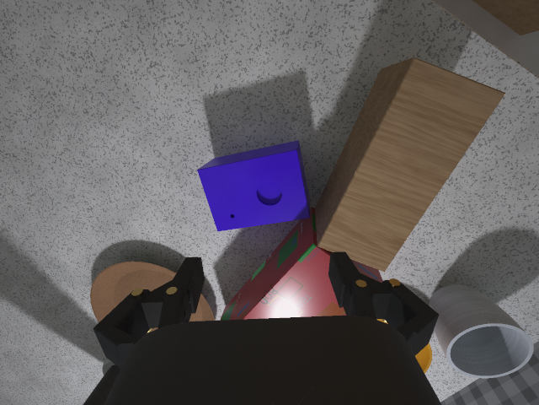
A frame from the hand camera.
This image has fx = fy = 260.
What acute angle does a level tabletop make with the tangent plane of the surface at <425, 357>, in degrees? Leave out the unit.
59
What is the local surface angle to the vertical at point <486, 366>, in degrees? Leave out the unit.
1
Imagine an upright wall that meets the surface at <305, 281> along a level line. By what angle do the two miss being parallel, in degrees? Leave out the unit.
90
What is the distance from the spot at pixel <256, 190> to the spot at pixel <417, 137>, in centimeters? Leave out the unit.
13.5
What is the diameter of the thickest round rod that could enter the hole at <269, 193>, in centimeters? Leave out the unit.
2.4
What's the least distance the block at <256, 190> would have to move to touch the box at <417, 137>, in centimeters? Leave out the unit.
1.0
